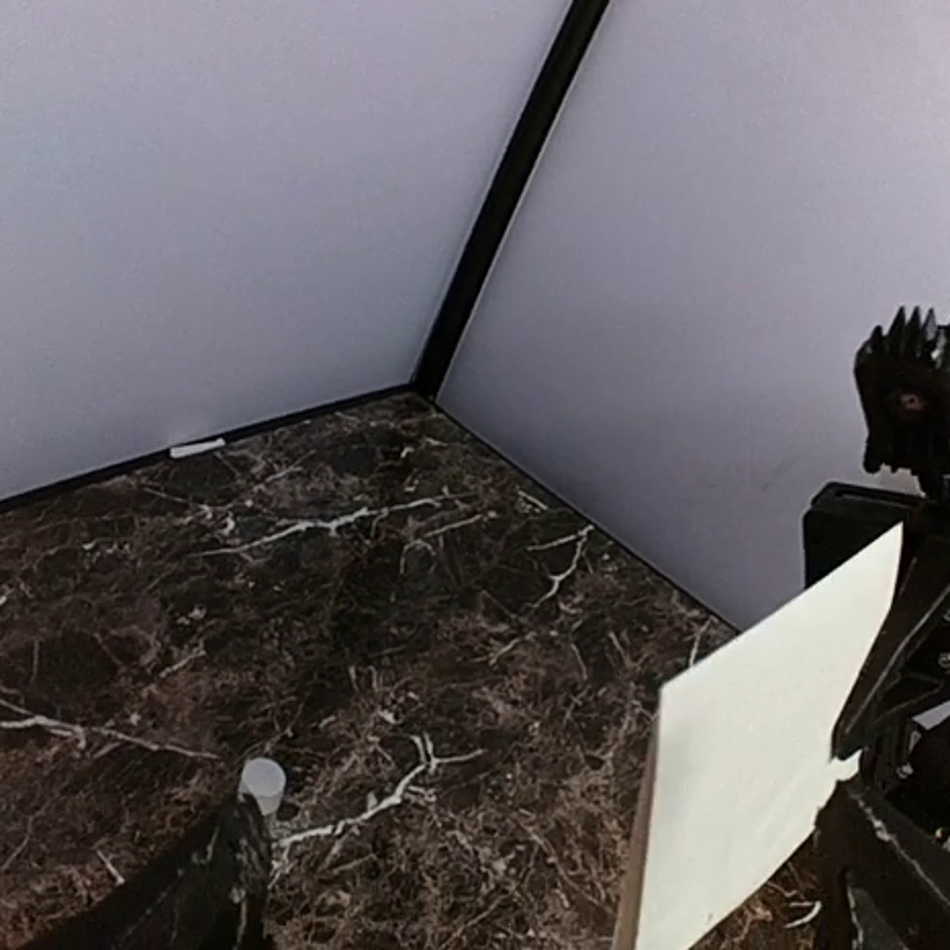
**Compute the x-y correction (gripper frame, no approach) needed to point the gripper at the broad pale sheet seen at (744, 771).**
Right 4.7 cm, down 3.8 cm.

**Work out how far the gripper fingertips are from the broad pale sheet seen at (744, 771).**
7.4 cm.

